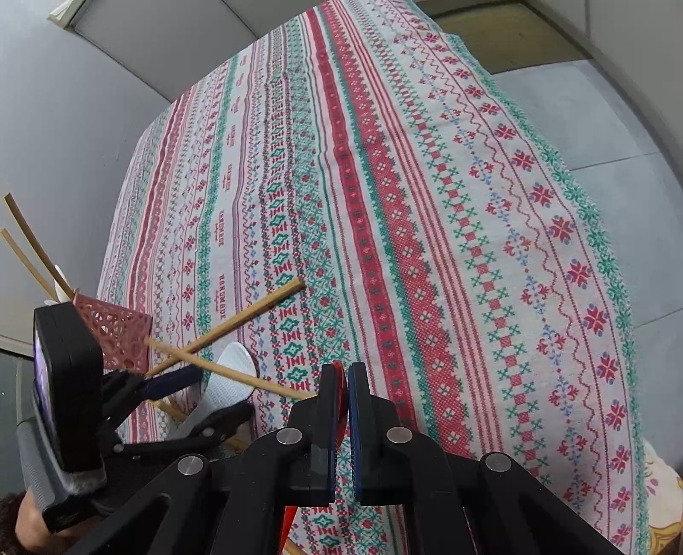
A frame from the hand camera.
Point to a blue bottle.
No blue bottle in view.
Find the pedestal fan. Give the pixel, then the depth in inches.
No pedestal fan in this image.
What's the depth of the spot at (196, 337) in this frame (inches)?
10.4 inches.
How far from the spot at (289, 96) is the spot at (235, 368) (inches)?
11.5 inches.
Length of the straight line joining the perforated holder at (117, 337) and the spot at (284, 192) (inches)?
8.7 inches.
